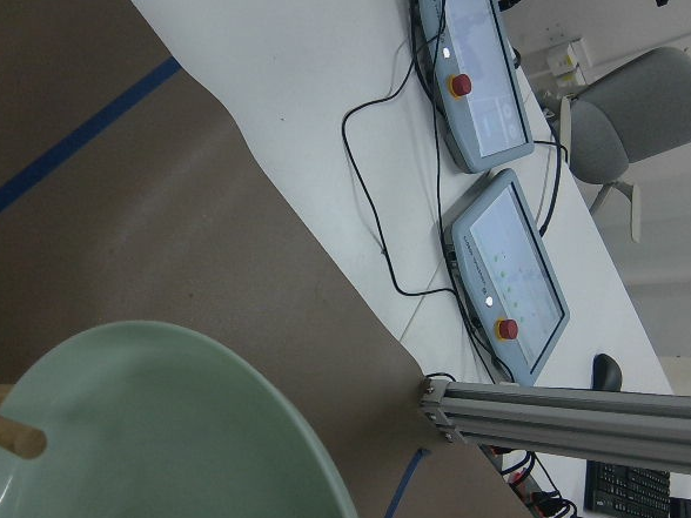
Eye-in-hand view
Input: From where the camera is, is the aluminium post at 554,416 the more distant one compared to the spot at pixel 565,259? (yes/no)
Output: No
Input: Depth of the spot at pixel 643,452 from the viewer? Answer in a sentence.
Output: The distance from the camera to the spot at pixel 643,452 comes out to 41.1 cm.
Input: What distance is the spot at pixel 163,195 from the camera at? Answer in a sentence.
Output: Along the camera's viewing axis, the spot at pixel 163,195 is 37.0 cm out.
